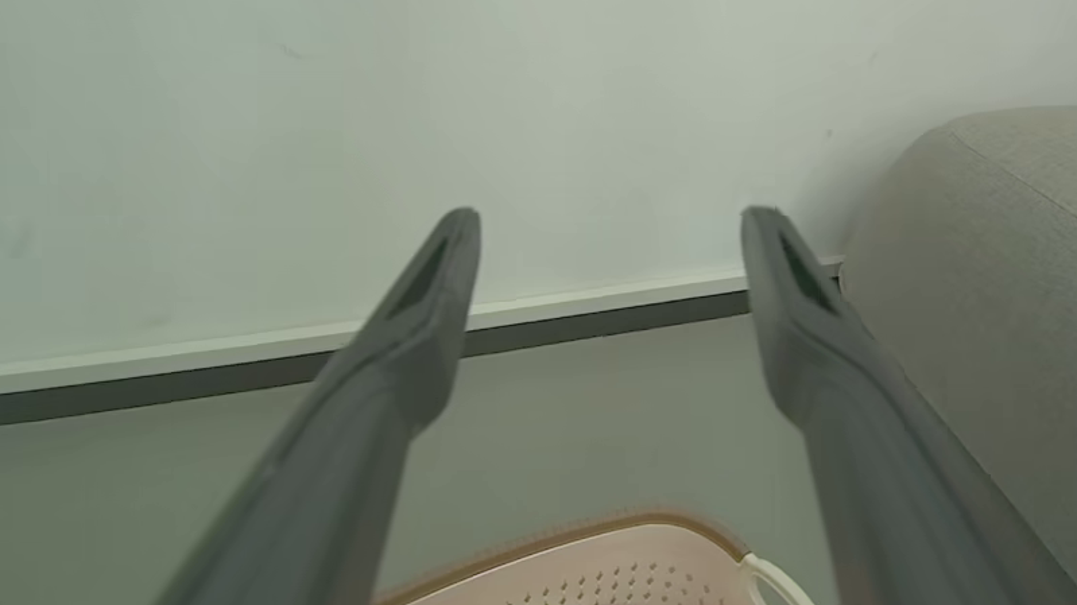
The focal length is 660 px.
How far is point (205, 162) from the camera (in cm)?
49.2
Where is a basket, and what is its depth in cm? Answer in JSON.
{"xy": [647, 565], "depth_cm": 43.4}
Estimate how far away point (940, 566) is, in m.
0.061
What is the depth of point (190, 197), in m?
0.500
